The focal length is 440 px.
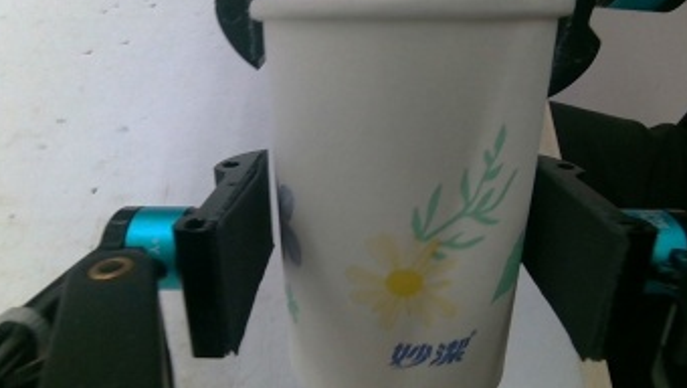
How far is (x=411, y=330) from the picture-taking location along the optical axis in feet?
0.24

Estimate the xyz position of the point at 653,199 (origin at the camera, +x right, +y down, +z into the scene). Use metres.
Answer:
(0.214, 0.003, 0.295)

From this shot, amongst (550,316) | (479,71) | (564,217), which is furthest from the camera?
(550,316)

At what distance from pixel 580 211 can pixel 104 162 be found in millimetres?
199

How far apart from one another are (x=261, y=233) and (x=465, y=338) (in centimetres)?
4.6

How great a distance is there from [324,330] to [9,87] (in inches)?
9.15

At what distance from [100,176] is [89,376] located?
0.17 m

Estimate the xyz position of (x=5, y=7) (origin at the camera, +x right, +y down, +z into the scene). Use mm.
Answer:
(-190, -105, 245)

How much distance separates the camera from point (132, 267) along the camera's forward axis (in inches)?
2.60

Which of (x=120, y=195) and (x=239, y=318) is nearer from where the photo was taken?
(x=239, y=318)

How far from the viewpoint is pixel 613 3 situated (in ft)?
0.27

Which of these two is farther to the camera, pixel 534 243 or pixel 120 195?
pixel 120 195

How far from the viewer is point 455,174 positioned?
0.06 metres

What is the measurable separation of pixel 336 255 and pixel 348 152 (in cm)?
1.8

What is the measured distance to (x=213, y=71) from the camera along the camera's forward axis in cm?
21.9

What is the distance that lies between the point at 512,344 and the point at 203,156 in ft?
0.50

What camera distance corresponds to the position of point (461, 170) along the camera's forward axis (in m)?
0.06

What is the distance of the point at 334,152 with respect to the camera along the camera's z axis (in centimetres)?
6.2

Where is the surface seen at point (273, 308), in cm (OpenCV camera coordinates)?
(-2.7, 4.4, 17.3)

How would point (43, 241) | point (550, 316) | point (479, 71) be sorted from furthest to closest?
point (43, 241) → point (550, 316) → point (479, 71)

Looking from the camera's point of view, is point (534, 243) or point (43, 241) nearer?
point (534, 243)

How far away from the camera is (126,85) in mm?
218

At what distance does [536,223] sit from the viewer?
0.284 feet
